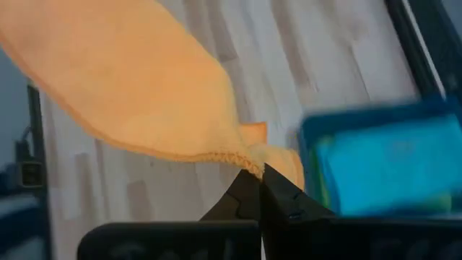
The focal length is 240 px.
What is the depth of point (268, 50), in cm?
46.3
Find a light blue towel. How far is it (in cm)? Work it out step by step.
Location: (392, 163)
Opposite edges: (387, 124), (400, 204)
Apparent size = √((400 − 387)² + (204 − 124)²) = 81 px
Physical size ≈ 12.0 cm
Depth = focal length × physical size ÷ apparent size = 240 × 12.0 ÷ 81 = 35.6 cm
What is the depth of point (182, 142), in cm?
11.8
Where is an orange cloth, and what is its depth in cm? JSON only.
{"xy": [106, 51], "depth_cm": 11.8}
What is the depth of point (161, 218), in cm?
41.5
